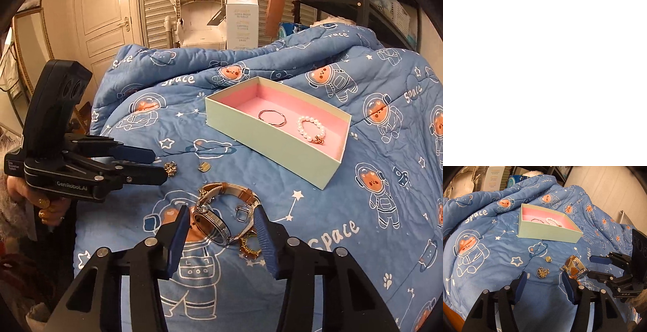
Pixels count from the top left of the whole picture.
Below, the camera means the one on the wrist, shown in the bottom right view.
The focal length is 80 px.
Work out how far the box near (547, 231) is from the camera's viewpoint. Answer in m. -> approximately 0.195 meters
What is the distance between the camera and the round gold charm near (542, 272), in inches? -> approximately 5.5 inches
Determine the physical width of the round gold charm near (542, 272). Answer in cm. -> approximately 2.0 centimeters
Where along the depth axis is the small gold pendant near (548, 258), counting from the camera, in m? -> approximately 0.173 meters
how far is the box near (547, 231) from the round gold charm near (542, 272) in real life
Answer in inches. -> approximately 4.2 inches
